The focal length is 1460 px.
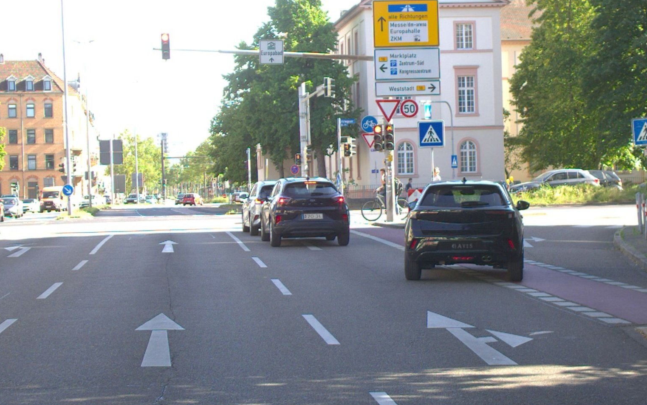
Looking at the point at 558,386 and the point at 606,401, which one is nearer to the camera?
the point at 606,401

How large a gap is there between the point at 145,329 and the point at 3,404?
501 cm

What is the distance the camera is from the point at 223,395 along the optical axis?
10.5m

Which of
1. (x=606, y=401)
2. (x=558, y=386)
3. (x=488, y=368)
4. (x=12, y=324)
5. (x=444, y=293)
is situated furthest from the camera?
(x=444, y=293)

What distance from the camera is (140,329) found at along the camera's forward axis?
15.1 m

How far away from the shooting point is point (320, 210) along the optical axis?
1251 inches

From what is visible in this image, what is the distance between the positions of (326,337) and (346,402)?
3972 millimetres

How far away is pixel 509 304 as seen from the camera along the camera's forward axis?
1813 cm

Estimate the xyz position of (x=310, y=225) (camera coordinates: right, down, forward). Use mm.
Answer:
(-286, 489, 31771)

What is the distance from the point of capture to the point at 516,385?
11173 millimetres

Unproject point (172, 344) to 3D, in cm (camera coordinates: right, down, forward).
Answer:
(-142, 133, 1366)

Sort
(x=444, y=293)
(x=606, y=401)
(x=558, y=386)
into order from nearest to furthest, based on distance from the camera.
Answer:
(x=606, y=401), (x=558, y=386), (x=444, y=293)

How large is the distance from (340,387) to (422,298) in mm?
8226

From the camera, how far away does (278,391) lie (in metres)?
10.8

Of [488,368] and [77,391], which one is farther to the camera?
[488,368]

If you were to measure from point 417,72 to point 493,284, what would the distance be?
25.1 m

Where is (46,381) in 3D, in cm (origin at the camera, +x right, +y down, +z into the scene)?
(-215, 138, 1125)

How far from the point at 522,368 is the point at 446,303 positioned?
6.19m

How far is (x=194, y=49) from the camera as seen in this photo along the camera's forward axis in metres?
45.0

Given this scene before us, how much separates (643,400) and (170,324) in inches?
257

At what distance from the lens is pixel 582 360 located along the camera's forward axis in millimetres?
12697

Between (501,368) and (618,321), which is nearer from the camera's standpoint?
(501,368)

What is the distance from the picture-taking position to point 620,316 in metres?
16.7
